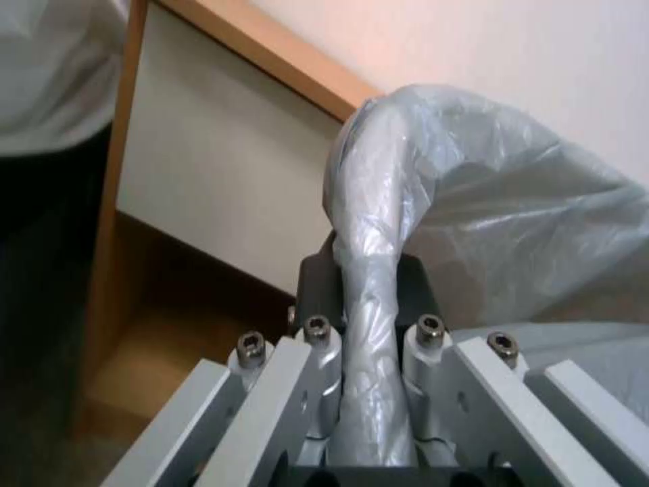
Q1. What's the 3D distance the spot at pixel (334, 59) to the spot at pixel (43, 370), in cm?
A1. Approximately 56.2 cm.

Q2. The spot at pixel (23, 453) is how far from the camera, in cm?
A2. I'd estimate 39.0 cm.

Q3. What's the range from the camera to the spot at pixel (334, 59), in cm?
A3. I'd say 56.6 cm.

